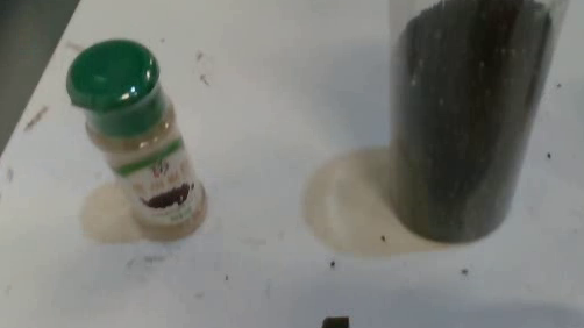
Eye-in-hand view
Q1. How wide should I open the fingers to get around the green cap near 112,76 in centimetres? Just the number.
A1. 3.5

Q2. What's the range from the camera to the green cap near 112,76 in centimetres? Just the number.
A2. 28.5

